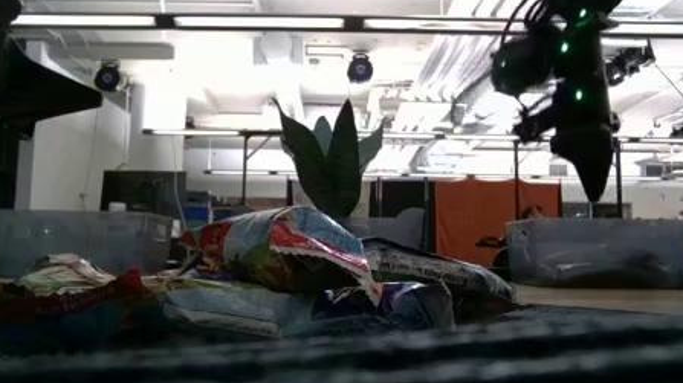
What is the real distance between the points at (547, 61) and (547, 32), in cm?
3.6
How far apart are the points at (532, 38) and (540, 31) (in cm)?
1.5
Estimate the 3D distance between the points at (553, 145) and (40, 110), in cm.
51.3
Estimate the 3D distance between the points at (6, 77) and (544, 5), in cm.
57.2
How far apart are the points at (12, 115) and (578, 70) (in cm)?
58.8
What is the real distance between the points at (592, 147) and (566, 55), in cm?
12.5
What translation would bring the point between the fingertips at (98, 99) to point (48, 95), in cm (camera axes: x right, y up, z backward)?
-2.9, -0.1, 2.2
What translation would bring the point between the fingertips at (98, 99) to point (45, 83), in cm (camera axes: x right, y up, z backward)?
-3.2, 0.9, 2.1
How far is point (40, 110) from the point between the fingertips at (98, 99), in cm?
4.3
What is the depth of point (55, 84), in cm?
39.3
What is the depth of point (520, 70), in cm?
64.2
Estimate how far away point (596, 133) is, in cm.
53.9
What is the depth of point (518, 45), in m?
0.665
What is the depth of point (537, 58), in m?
0.632
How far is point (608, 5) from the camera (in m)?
0.597
